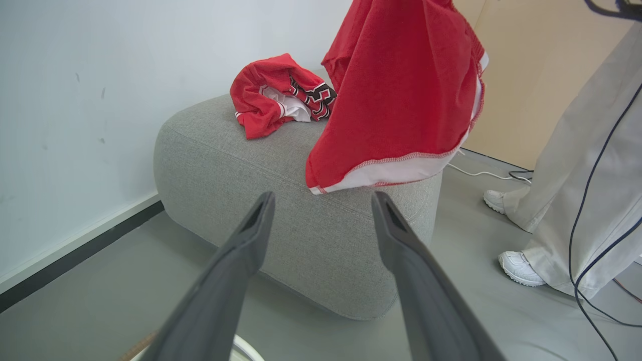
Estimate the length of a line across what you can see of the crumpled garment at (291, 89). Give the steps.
True size ~ 16.3 cm
Edges: (234, 106), (323, 80)
Apparent size = sqrt((323 - 234)**2 + (106 - 80)**2) = 93 px
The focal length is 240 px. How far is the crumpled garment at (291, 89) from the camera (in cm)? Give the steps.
Depth = focal length * true size / apparent size = 240 * 16.3 / 93 = 42.1 cm
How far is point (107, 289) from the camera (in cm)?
48.1
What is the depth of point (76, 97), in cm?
40.7
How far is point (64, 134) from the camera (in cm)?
41.1
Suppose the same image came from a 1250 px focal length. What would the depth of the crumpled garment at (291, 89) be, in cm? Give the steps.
Depth = focal length * true size / apparent size = 1250 * 16.3 / 93 = 219.1 cm
